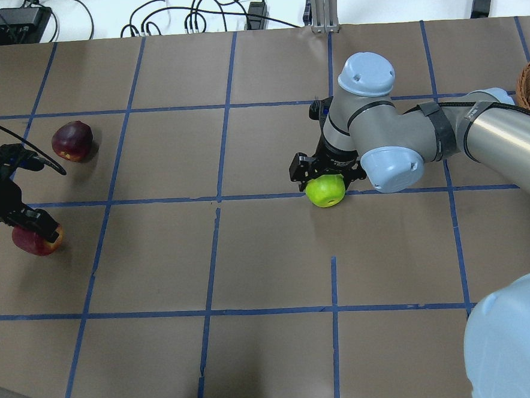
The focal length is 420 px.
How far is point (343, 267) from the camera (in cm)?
81.3
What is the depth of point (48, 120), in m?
1.002
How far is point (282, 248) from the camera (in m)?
0.838
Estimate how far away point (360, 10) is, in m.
1.213
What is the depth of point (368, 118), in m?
0.573
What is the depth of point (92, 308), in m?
0.808
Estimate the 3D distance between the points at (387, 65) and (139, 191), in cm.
60.9
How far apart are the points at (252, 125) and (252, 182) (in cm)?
15.0
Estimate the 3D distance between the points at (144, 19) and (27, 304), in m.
0.824
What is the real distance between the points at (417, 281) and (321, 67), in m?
0.563
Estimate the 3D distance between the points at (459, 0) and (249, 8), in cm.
60.3
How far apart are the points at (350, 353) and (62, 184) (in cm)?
72.7
